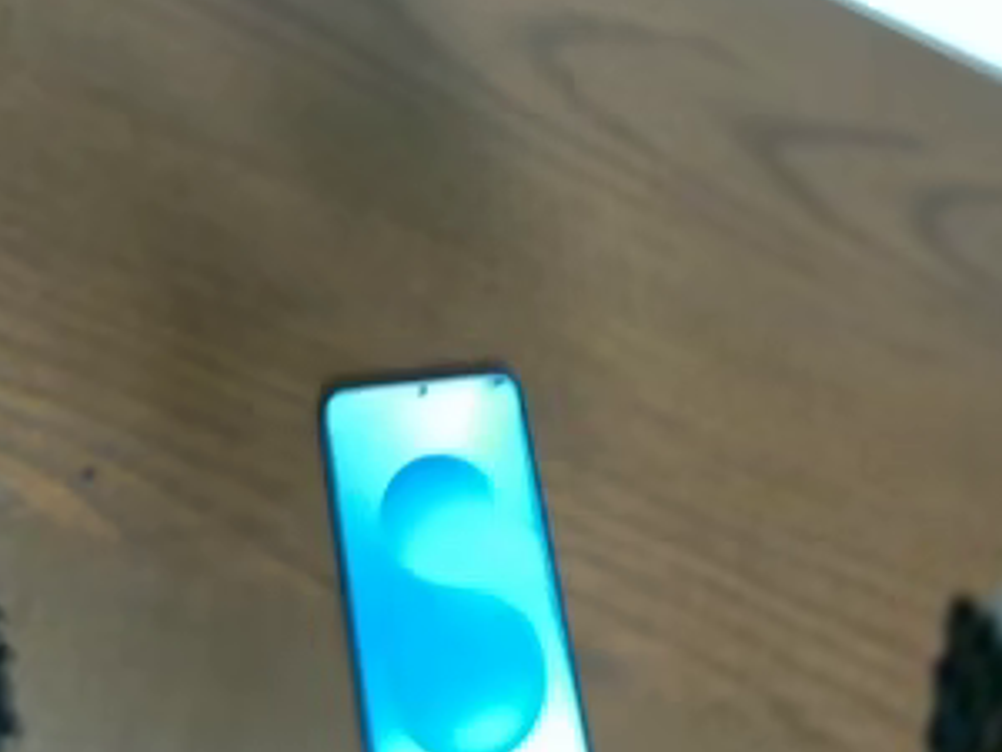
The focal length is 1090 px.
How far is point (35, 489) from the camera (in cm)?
34.3
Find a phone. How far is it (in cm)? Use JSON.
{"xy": [472, 706], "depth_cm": 35.7}
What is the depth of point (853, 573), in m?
0.433
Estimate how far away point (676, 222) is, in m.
0.463
